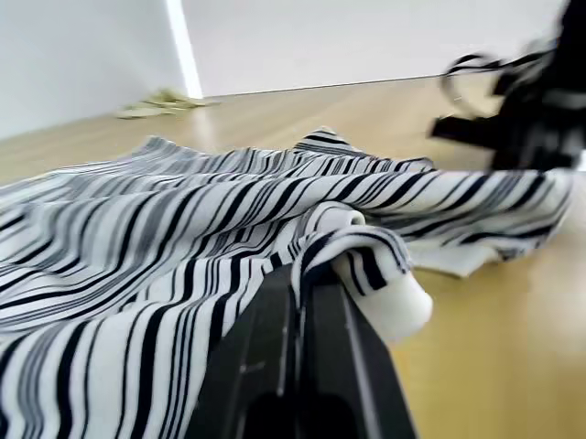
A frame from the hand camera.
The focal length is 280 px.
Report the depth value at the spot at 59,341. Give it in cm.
approx. 10.6 centimeters
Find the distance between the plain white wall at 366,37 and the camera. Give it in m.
approx. 0.786 meters
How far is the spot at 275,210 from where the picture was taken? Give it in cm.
approx. 17.6 centimeters
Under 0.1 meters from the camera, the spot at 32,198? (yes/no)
no
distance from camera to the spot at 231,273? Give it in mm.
approx. 149 millimeters
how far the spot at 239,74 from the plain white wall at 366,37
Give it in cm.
approx. 41.5 centimeters
